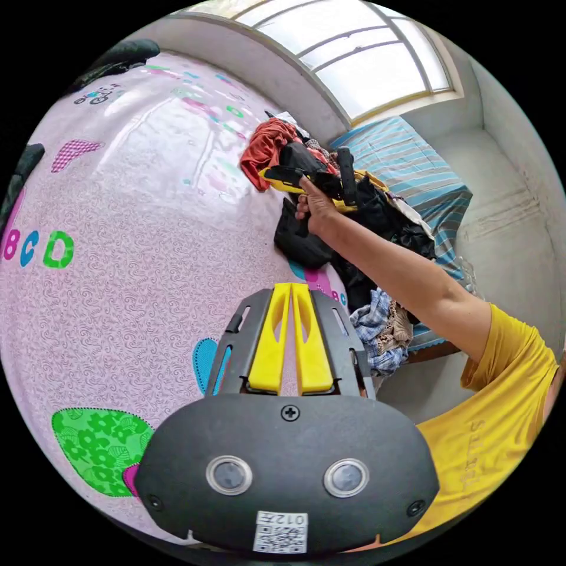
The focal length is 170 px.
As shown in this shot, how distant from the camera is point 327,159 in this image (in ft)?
3.752

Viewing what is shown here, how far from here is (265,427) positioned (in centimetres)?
4.2

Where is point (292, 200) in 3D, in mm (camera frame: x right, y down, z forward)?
(32, -336, 590)

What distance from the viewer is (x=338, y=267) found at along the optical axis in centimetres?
70.7

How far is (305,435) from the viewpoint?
0.131ft

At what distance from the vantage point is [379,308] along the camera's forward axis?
66.0cm

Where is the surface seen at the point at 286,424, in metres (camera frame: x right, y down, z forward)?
(0.001, 0.045, 0.043)

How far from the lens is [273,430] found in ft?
0.136

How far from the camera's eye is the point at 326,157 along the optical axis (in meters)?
1.156

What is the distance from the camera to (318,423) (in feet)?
0.141

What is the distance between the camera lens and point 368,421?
0.137 feet

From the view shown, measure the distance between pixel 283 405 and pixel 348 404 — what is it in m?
0.023

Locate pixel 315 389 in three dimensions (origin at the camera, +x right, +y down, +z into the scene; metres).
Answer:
(0.013, 0.043, 0.061)
